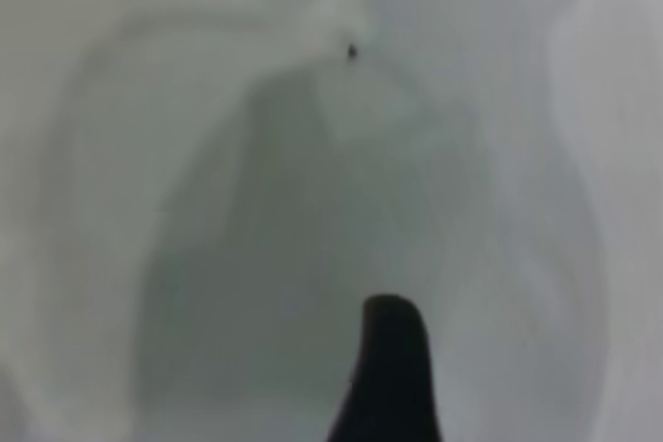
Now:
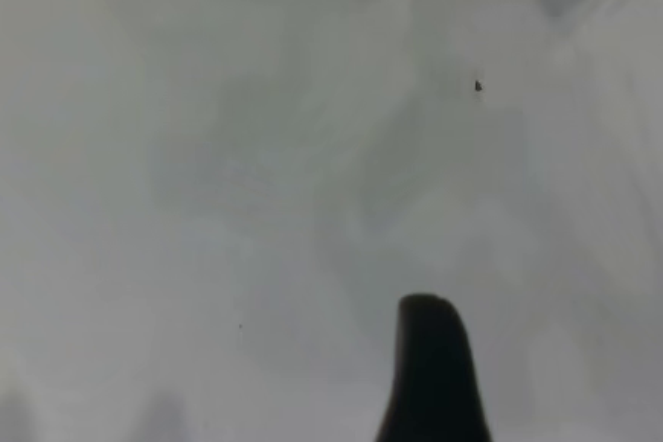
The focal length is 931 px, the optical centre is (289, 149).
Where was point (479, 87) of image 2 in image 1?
[353, 53]
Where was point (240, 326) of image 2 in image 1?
[60, 421]
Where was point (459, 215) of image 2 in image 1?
[340, 221]
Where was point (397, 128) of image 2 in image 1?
[252, 118]
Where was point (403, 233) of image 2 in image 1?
[271, 255]
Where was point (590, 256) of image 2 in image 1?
[497, 248]
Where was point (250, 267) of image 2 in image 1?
[69, 335]
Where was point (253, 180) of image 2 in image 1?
[63, 213]
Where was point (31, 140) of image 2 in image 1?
out of view
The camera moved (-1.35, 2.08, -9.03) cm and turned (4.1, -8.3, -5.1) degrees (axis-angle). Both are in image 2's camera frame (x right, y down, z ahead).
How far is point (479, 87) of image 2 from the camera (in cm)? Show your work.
Same point in image 1: (353, 53)
Lens distortion: small
Corrected for the turn = (353, 53) rotated by (-4.1, 8.3, 5.1) degrees = (496, 131)
Parallax in y = 131 - 87 = 44 px
Pixels from centre = 131 - 149 = -18 px
Depth = (focal length × move down - pixels from centre × move ahead) / parallax = (931 × 2.08 - (-18) × (-9.03)) / 44 = (1936.48 - 162.54) / 44 = 1773.94 / 44 = 40.3 cm
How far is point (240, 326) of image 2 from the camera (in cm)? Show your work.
Same point in image 1: (60, 421)
Lens distortion: small
Corrected for the turn = (60, 421) rotated by (-4.1, 8.3, 5.1) degrees = (169, 471)
Parallax in y = 471 - 326 = 145 px
Pixels from centre = 471 - 149 = 322 px
Depth = (focal length × move down - pixels from centre × move ahead) / parallax = (931 × 2.08 - 322 × (-9.03)) / 145 = (1936.48 - (-2907.66)) / 145 = 4844.14 / 145 = 33.4 cm
